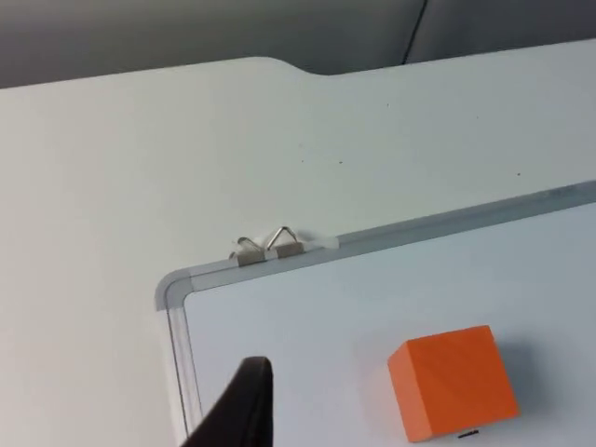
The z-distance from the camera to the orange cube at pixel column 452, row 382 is 30.1 cm.
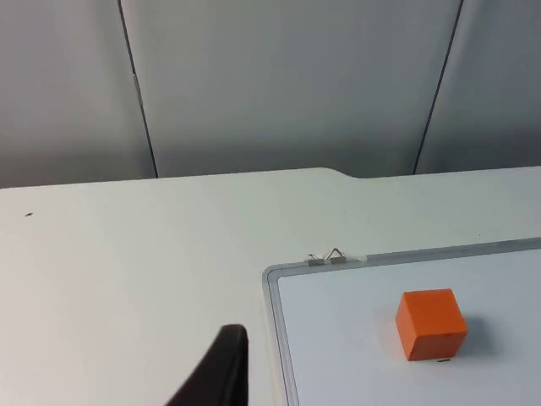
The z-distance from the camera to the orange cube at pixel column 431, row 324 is 48.8 cm.
